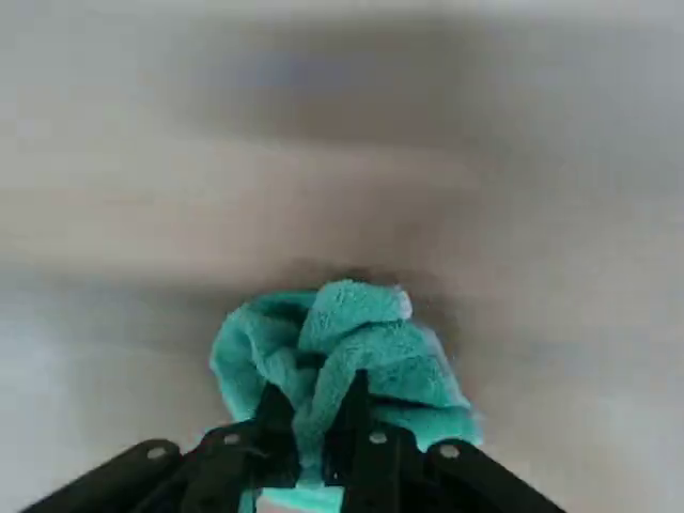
<question>closer one? the green cloth located at [348, 353] / the spot at [10, 227]</question>
<answer>the green cloth located at [348, 353]</answer>
<question>closer one? the spot at [103, 19] / the spot at [490, 236]</question>
<answer>the spot at [103, 19]</answer>
<question>closer one? the spot at [222, 456] / the spot at [655, 419]</question>
<answer>the spot at [222, 456]</answer>
<question>closer one? the spot at [601, 237] / the spot at [46, 36]</question>
<answer>the spot at [46, 36]</answer>
